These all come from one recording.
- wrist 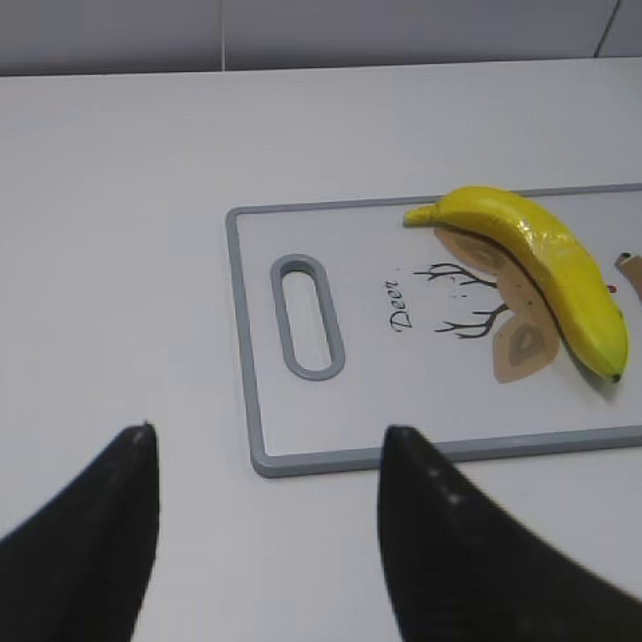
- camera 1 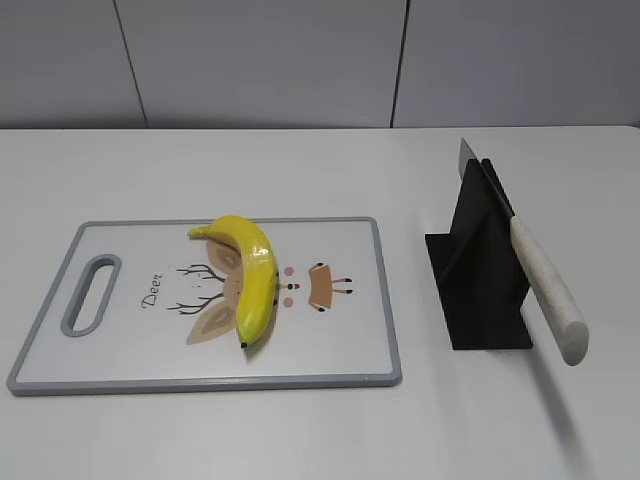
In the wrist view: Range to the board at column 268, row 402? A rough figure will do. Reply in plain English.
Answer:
The distance from the camera to the board at column 268, row 402 comes out to 41 cm.
